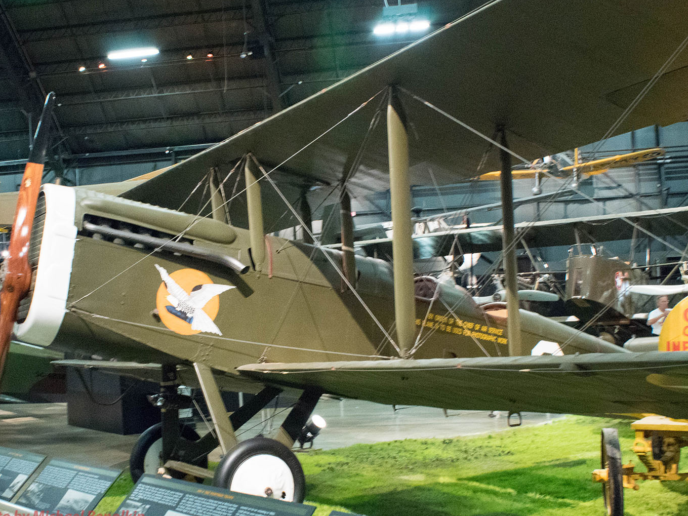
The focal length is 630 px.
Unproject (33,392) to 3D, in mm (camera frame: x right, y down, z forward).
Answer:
(-4956, 2144, 10272)

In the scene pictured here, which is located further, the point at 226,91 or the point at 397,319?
the point at 226,91

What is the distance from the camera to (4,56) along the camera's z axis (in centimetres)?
1647

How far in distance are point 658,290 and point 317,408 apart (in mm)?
6206

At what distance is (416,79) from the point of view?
13.0ft

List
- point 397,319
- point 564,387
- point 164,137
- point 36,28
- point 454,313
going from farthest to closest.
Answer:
1. point 164,137
2. point 36,28
3. point 454,313
4. point 397,319
5. point 564,387

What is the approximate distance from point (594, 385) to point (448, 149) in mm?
2962

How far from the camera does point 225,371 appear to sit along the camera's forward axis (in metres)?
4.41

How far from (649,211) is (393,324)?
24.5 feet

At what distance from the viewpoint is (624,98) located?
4249 mm

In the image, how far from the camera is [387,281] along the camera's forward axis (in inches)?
209

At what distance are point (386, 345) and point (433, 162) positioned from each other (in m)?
1.68

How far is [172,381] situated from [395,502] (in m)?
1.89

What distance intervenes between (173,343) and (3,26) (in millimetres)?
15787

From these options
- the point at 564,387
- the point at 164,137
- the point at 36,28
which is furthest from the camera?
the point at 164,137

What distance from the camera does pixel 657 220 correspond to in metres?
11.2

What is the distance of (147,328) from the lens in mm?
4112

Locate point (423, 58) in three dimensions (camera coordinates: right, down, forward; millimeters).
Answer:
(473, -1185, 3757)

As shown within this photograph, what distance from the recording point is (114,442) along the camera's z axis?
841 cm

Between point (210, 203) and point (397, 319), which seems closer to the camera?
point (397, 319)

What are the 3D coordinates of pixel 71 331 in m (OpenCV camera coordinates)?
(-1.68, 0.45, 3.95)

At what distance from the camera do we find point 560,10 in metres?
3.22

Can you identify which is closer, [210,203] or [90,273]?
[90,273]
